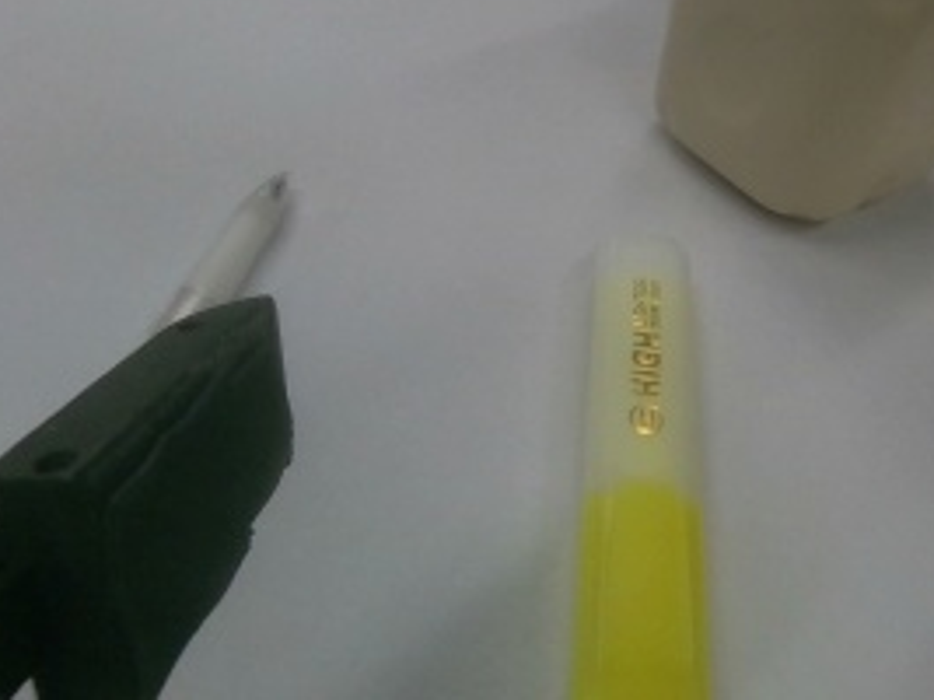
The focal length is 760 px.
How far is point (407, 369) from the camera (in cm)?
18.6
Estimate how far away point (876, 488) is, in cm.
17.5
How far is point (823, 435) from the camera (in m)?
0.18
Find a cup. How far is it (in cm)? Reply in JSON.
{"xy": [862, 19], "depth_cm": 18.5}
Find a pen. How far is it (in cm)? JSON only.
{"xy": [229, 253], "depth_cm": 19.9}
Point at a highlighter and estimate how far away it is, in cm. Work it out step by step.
Location: (641, 456)
Opposite edges: (585, 472), (701, 472)
Span in pixels = 701 - 585 = 116 px
True span ≈ 2.5 cm
Depth = focal length · true span / span in pixels = 760 · 2.5 / 116 = 16.4 cm
